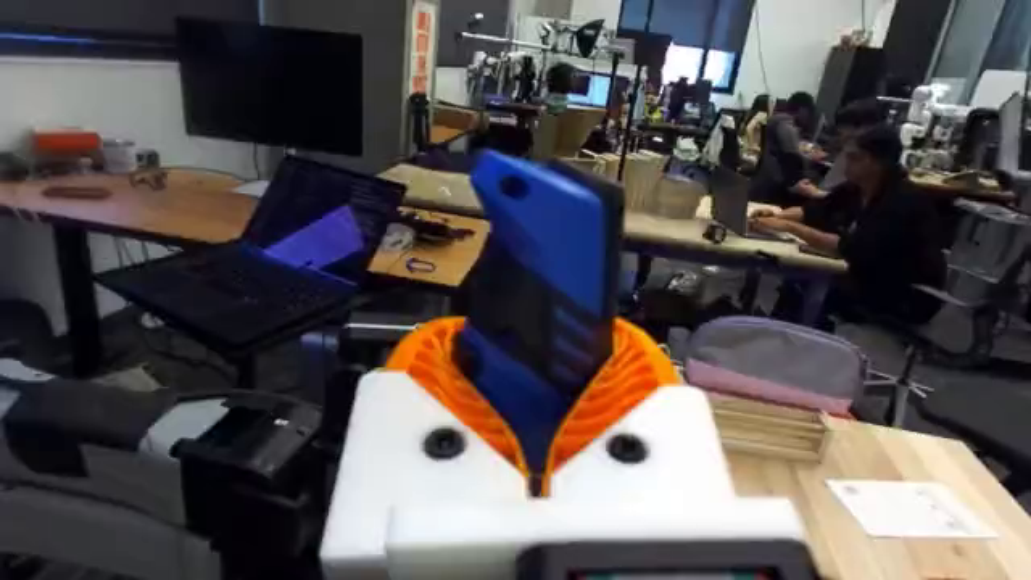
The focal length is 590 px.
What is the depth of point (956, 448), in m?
0.85
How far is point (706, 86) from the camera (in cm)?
534.9
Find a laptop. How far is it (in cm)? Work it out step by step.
Position in the image: (242, 290)
Edges: (167, 322), (393, 182)
Span in the image = sqrt((393 - 167)^2 + (322 - 182)^2) = 266 px
Real span: about 41.5 cm
Distance = focal length * real span / span in the image = 590 * 41.5 / 266 = 92.0 cm
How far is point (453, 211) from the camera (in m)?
1.89
